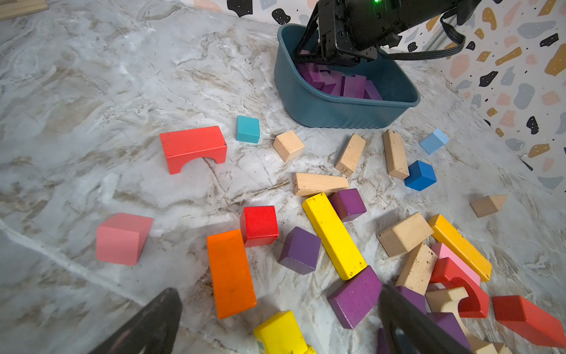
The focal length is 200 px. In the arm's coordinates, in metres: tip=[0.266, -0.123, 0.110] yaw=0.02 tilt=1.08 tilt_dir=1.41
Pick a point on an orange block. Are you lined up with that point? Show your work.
Orange block: at (233, 285)
Going straight down, the gripper lands at: (252, 304)
Gap right in the image ≈ -0.016 m
Gap up in the image ≈ 0.011 m
Image right, in the arm's axes = (cos(yaw), sin(yaw)) = (cos(0.02), sin(0.02)) = (1.000, 0.020)
Image up, in the arm's axes = (-sin(yaw), cos(yaw)) = (-0.020, 1.000)
Move = gap right · image right + gap up · image up = -0.016 · (1.000, 0.020) + 0.011 · (-0.020, 1.000) = (-0.016, 0.011) m
Target = tip + move = (0.266, -0.123) + (-0.016, 0.011) = (0.250, -0.112) m
Distance to move = √((-0.016)² + 0.011²) = 0.019 m
Lined up (within 0.02 m)? 0.019 < 0.02, so yes
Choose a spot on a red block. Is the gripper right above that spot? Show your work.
Red block: at (187, 145)
Going straight down, the gripper lands at: (252, 304)
Gap right in the image ≈ -0.074 m
Gap up in the image ≈ 0.123 m
Image right, in the arm's axes = (cos(yaw), sin(yaw)) = (cos(0.02), sin(0.02)) = (1.000, 0.020)
Image up, in the arm's axes = (-sin(yaw), cos(yaw)) = (-0.020, 1.000)
Move = gap right · image right + gap up · image up = -0.074 · (1.000, 0.020) + 0.123 · (-0.020, 1.000) = (-0.076, 0.122) m
Target = tip + move = (0.266, -0.123) + (-0.076, 0.122) = (0.190, -0.001) m
Distance to move = √((-0.076)² + 0.122²) = 0.144 m
Lined up (within 0.02 m)? 0.144 ≥ 0.02, so no
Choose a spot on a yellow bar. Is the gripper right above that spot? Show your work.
Yellow bar: at (345, 255)
Going straight down, the gripper lands at: (252, 304)
Gap right in the image ≈ 0.098 m
Gap up in the image ≈ 0.045 m
Image right, in the arm's axes = (cos(yaw), sin(yaw)) = (cos(0.02), sin(0.02)) = (1.000, 0.020)
Image up, in the arm's axes = (-sin(yaw), cos(yaw)) = (-0.020, 1.000)
Move = gap right · image right + gap up · image up = 0.098 · (1.000, 0.020) + 0.045 · (-0.020, 1.000) = (0.097, 0.047) m
Target = tip + move = (0.266, -0.123) + (0.097, 0.047) = (0.363, -0.076) m
Distance to move = √(0.097² + 0.047²) = 0.108 m
Lined up (within 0.02 m)? 0.108 ≥ 0.02, so no
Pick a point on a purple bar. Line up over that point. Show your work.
Purple bar: at (354, 299)
Going straight down, the gripper lands at: (252, 304)
Gap right in the image ≈ 0.102 m
Gap up in the image ≈ 0.007 m
Image right, in the arm's axes = (cos(yaw), sin(yaw)) = (cos(0.02), sin(0.02)) = (1.000, 0.020)
Image up, in the arm's axes = (-sin(yaw), cos(yaw)) = (-0.020, 1.000)
Move = gap right · image right + gap up · image up = 0.102 · (1.000, 0.020) + 0.007 · (-0.020, 1.000) = (0.102, 0.009) m
Target = tip + move = (0.266, -0.123) + (0.102, 0.009) = (0.368, -0.114) m
Distance to move = √(0.102² + 0.009²) = 0.102 m
Lined up to begin with (within 0.02 m)? 0.102 ≥ 0.02, so no
